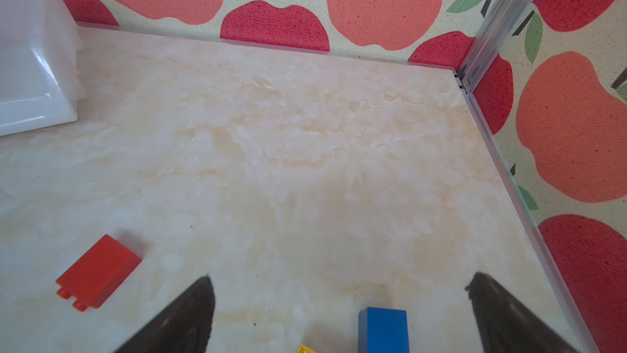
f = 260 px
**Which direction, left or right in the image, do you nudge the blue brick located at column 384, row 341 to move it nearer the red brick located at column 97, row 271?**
left

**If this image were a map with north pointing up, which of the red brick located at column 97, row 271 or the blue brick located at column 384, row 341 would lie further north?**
the red brick

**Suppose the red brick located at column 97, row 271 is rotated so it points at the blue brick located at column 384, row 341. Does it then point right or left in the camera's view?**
right

